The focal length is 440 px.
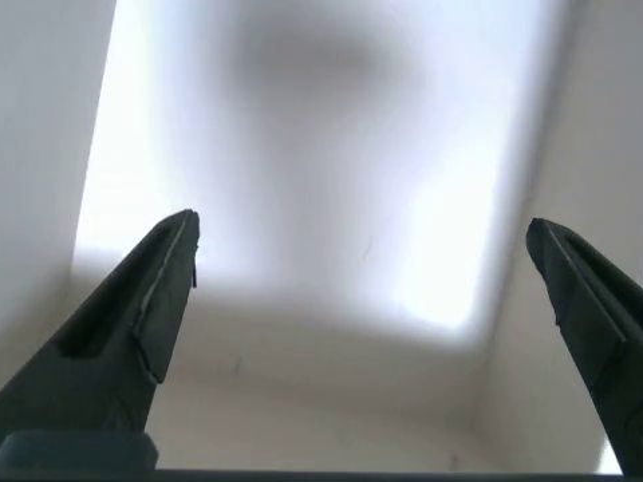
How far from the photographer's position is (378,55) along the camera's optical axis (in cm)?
30.6

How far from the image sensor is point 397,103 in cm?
31.5

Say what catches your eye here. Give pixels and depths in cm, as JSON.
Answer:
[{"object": "bare drawer floor", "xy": [336, 174], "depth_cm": 32.8}]

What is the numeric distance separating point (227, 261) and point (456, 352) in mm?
193

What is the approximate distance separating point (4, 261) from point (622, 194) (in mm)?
340

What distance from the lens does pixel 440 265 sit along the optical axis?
339 millimetres

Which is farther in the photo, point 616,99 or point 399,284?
point 399,284

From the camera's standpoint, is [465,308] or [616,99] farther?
[465,308]

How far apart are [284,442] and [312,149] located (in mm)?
203

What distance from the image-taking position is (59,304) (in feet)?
1.058

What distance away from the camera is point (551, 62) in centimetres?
29.9

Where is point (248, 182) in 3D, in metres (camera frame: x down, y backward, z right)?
(-0.043, -0.331, -0.054)

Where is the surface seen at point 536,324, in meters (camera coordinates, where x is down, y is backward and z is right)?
(0.053, -0.275, 0.136)

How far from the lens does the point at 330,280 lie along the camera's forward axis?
34.2 centimetres

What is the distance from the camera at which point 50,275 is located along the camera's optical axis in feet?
0.995

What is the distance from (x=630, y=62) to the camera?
23.1 cm

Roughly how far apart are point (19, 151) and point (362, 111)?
0.697 feet
